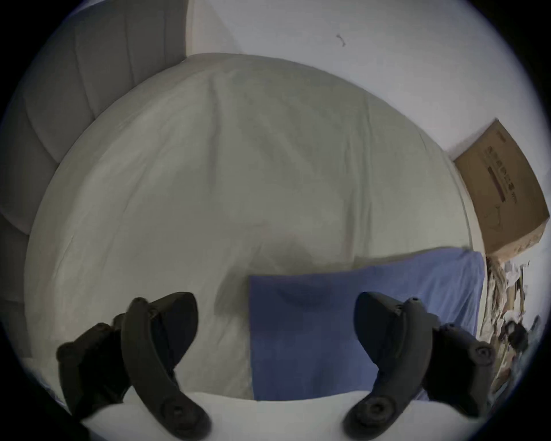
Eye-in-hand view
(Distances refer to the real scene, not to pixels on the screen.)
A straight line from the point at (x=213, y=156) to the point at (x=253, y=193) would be 0.068m long.
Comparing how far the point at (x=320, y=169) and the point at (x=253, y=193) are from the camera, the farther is the point at (x=320, y=169).
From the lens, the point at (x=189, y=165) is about 0.156m away.
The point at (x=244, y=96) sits 0.233m from the camera.
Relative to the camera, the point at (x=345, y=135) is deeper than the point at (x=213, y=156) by 0.070m.
